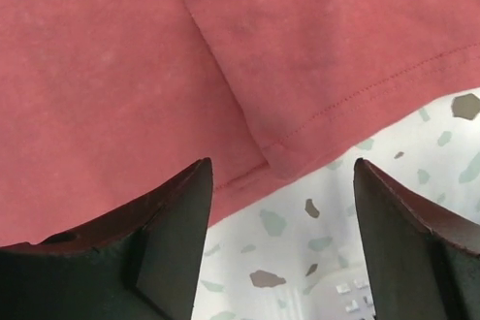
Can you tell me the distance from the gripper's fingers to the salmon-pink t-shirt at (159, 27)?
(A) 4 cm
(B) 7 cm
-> (B) 7 cm
